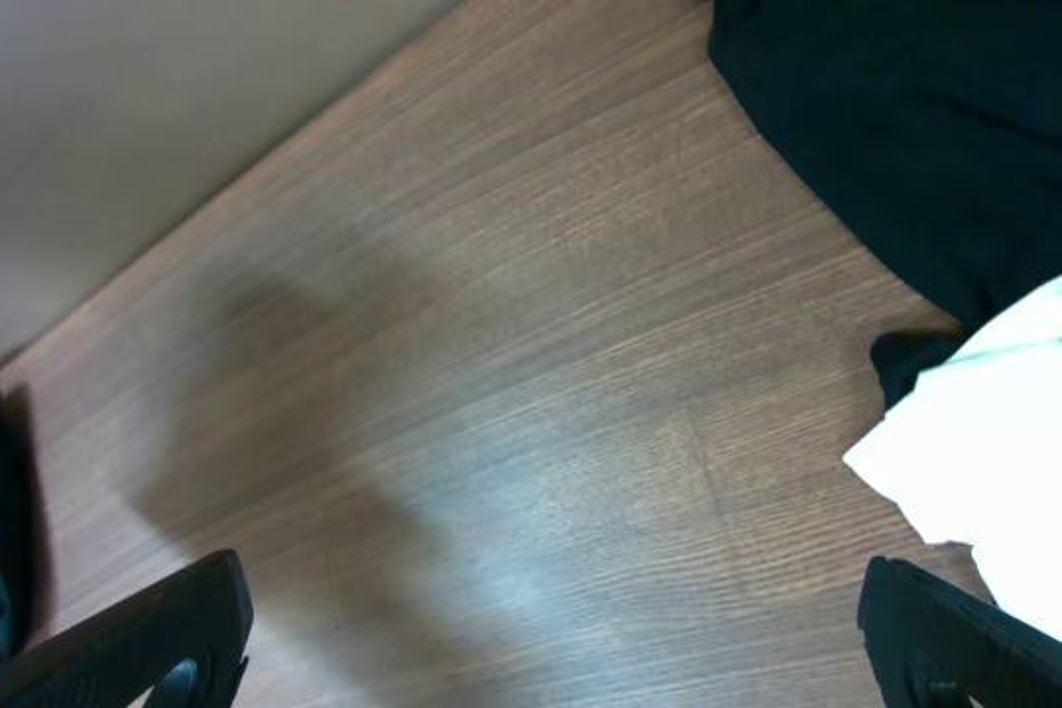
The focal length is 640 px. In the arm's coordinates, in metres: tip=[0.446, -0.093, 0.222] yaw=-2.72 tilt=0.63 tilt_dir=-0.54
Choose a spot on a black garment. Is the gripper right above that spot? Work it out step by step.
Black garment: at (903, 91)
Spot straight below the gripper: (758, 460)
Error right in the image ≈ 0.067 m
Error up in the image ≈ 0.163 m
Image right, in the arm's axes = (cos(yaw), sin(yaw)) = (cos(-2.72), sin(-2.72)) = (-0.912, -0.409)
Image up, in the arm's axes = (-sin(yaw), cos(yaw)) = (0.409, -0.912)
Move = error right × image right + error up × image up = 0.067 × (-0.912, -0.409) + 0.163 × (0.409, -0.912) = (0.006, -0.176) m
Goal = tip + move = (0.446, -0.093) + (0.006, -0.176) = (0.452, -0.269) m
Distance to move = √(0.006² + (-0.176)²) = 0.176 m
Lined up (within 0.02 m)? 0.176 ≥ 0.02, so no
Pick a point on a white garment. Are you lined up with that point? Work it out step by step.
White garment: at (1035, 455)
Spot straight below the gripper: (758, 460)
Error right in the image ≈ 0.107 m
Error up in the image ≈ 0.008 m
Image right, in the arm's axes = (cos(yaw), sin(yaw)) = (cos(-2.72), sin(-2.72)) = (-0.912, -0.409)
Image up, in the arm's axes = (-sin(yaw), cos(yaw)) = (0.409, -0.912)
Move = error right × image right + error up × image up = 0.107 × (-0.912, -0.409) + 0.008 × (0.409, -0.912) = (-0.094, -0.051) m
Goal = tip + move = (0.446, -0.093) + (-0.094, -0.051) = (0.352, -0.144) m
Distance to move = √((-0.094)² + (-0.051)²) = 0.107 m
Lined up (within 0.02 m)? 0.107 ≥ 0.02, so no
